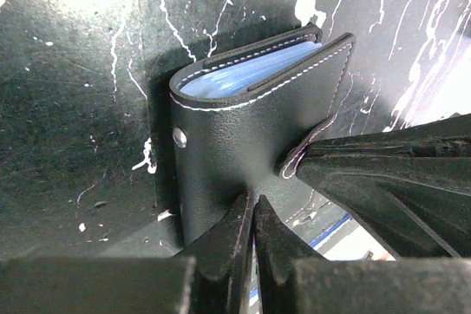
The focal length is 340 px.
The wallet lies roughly 5.8 centimeters from the fingertips.
